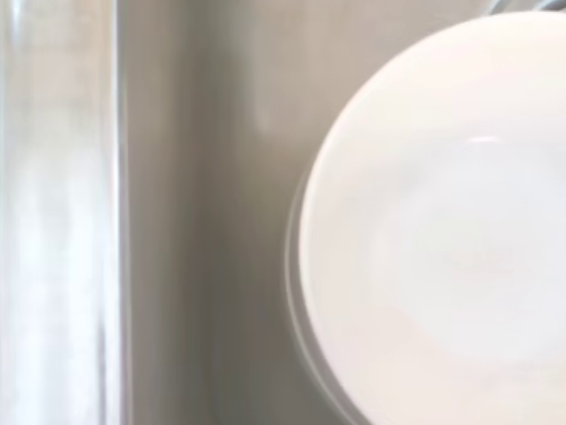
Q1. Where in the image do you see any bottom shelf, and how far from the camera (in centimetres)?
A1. I don't see the bottom shelf anywhere in the frame.

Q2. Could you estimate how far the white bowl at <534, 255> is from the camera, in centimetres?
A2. 34.9 cm from the camera.

